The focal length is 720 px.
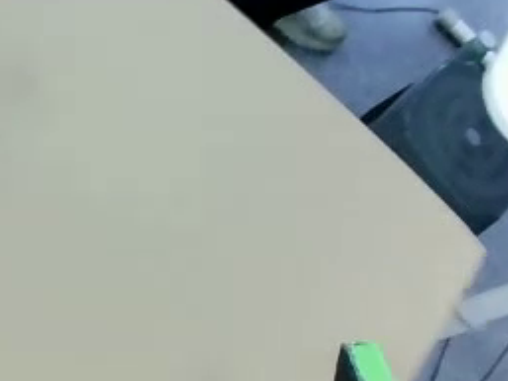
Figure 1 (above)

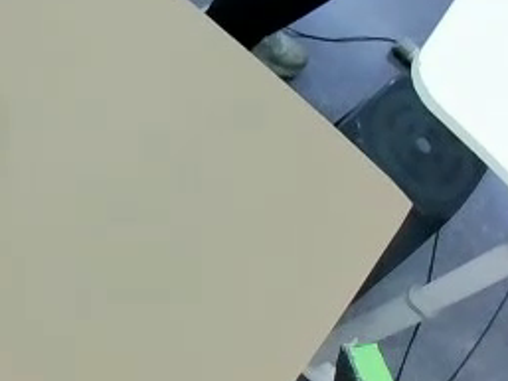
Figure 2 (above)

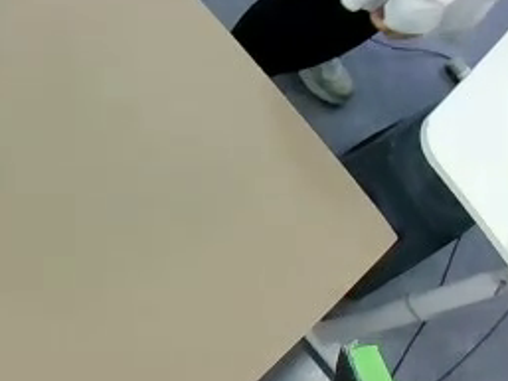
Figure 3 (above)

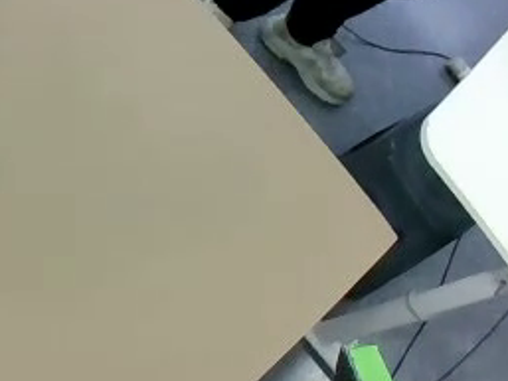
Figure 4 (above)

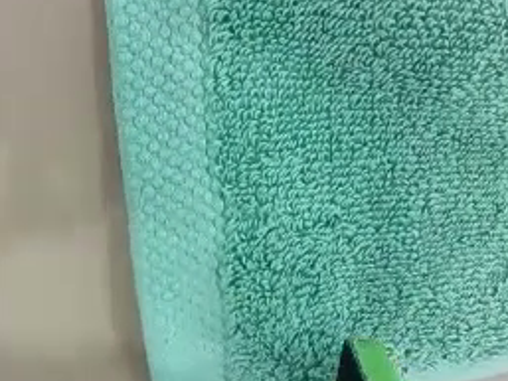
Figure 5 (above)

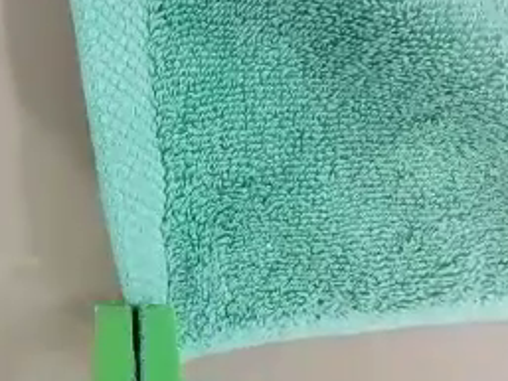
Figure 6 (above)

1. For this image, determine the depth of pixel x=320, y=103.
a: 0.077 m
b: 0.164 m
b
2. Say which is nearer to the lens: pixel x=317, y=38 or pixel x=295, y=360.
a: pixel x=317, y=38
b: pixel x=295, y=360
a
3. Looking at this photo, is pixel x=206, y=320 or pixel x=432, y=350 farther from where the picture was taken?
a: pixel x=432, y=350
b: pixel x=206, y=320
a
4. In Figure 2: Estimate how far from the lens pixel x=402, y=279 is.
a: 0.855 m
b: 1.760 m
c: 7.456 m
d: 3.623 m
b
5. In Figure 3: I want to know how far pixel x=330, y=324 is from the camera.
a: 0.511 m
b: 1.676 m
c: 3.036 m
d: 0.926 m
b
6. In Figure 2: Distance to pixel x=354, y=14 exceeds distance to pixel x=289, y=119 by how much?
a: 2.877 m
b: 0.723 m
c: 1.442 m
c
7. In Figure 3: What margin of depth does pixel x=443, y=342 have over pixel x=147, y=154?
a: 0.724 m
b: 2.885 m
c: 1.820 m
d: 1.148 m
d
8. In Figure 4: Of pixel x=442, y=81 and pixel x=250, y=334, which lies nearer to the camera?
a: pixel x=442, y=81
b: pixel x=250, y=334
b
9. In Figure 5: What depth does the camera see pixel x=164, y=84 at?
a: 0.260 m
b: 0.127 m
b
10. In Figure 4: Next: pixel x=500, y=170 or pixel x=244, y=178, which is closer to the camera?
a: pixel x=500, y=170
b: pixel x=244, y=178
b
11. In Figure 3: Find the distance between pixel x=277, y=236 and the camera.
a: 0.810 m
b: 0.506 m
a
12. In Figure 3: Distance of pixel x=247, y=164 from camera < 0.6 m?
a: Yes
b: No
b
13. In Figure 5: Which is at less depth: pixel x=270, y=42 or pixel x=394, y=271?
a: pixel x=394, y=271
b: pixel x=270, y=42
b
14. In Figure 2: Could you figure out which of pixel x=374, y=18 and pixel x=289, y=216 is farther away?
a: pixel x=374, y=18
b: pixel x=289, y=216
a
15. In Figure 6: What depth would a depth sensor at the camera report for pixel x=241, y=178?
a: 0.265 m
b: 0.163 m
b
